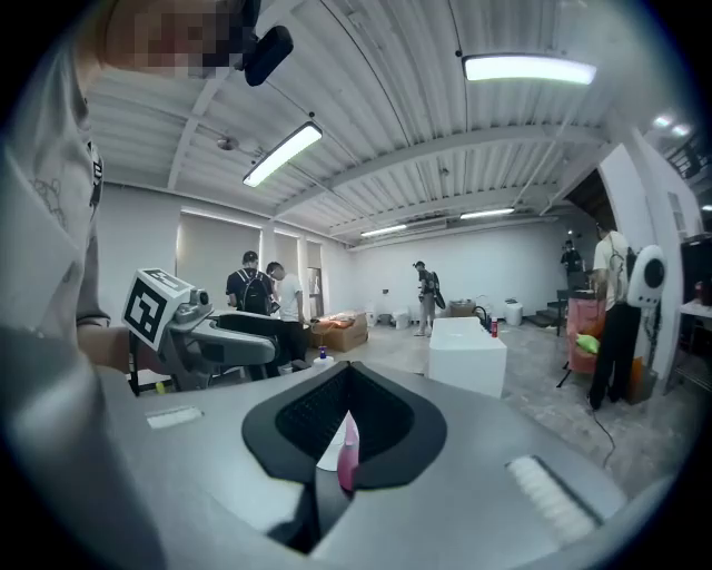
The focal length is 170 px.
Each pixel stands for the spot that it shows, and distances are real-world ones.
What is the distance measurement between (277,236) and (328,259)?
1591 millimetres

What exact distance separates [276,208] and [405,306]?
4136 mm

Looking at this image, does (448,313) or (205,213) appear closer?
(205,213)

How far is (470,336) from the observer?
162.2 cm

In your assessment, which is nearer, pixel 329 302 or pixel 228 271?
pixel 228 271

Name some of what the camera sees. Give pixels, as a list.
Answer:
- bottle (348, 455)

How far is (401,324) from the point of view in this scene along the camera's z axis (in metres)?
4.333

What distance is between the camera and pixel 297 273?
3.910 m

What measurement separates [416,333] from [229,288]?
142.84 inches

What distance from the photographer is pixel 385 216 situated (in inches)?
143.10

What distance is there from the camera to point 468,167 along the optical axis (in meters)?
1.988

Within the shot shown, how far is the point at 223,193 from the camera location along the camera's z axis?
2.129 meters

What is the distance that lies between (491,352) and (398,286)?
3.674m

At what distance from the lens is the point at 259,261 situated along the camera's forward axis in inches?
120.76

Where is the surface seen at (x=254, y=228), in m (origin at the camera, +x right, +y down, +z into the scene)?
(-2.002, -1.048, 2.993)

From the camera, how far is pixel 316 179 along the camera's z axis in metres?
2.103

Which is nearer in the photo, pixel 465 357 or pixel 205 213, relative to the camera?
pixel 465 357

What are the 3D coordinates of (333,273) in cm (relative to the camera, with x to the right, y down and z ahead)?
(-60.8, -22.6, 475.3)
